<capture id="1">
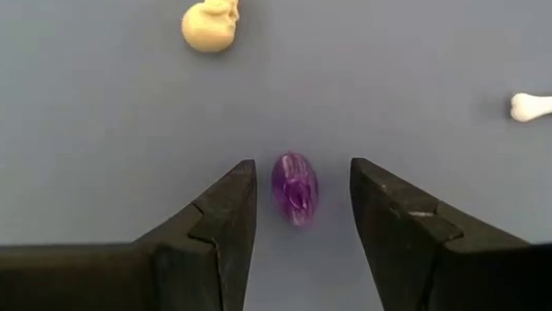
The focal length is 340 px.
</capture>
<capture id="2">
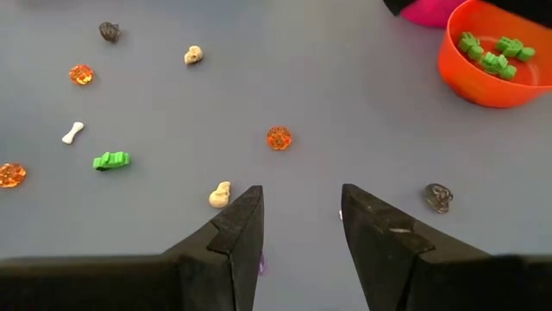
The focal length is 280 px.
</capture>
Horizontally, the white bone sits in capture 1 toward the right.
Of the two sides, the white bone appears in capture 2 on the left.
